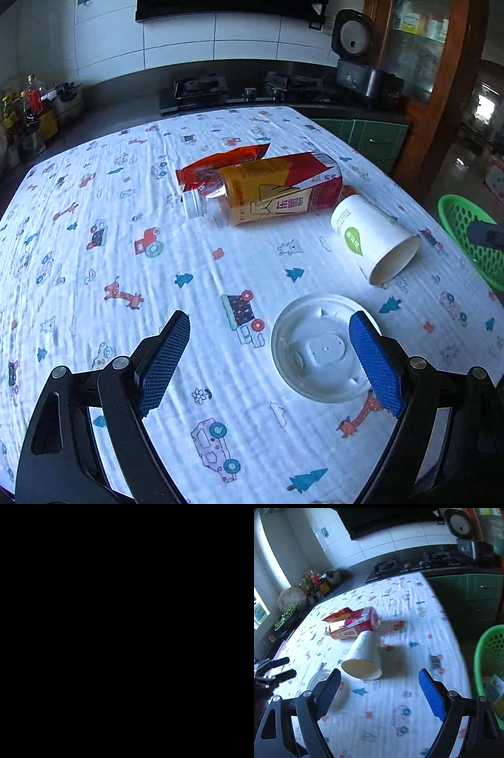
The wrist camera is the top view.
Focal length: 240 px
The white plastic lid near (x=316, y=347) lies at roughly 18.0 cm from the camera.
From the viewpoint of this photo, the red wrapper near (x=225, y=159) is 24.7 cm away.
Of the spot at pixel (x=234, y=448) and the white paper cup near (x=378, y=240), the more distant from the viewpoint is the white paper cup near (x=378, y=240).
Of the stove near (x=245, y=92) and the spot at pixel (x=158, y=150), the one with the larger depth is the stove near (x=245, y=92).
The z-distance from the camera to the red carton near (x=307, y=175) is 24.3 cm.
The camera is separated from the spot at pixel (x=393, y=148) by 95.2 cm.
The patterned tablecloth near (x=74, y=272) sits 22.3 cm from the camera.
